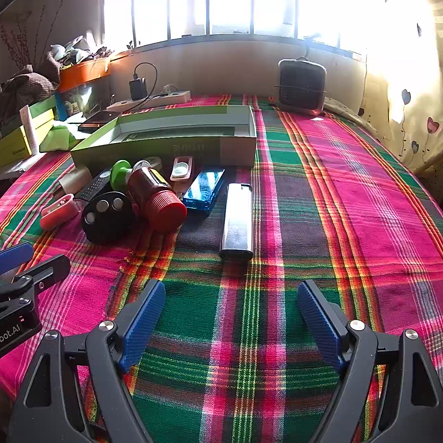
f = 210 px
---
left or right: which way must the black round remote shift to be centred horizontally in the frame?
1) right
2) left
1
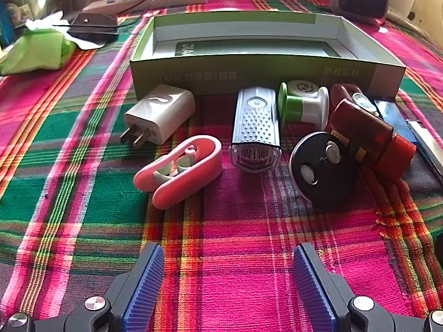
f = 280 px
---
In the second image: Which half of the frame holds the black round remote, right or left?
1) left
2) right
2
